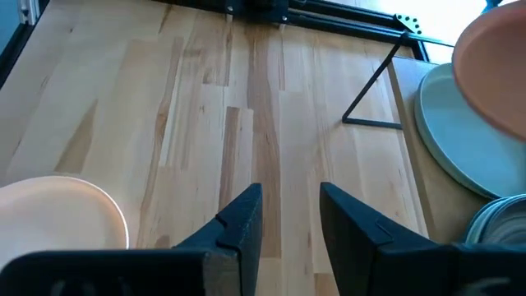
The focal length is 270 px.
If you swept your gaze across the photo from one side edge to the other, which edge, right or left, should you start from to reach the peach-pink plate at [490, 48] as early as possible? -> right
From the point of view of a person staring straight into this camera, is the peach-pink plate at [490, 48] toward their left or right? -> left
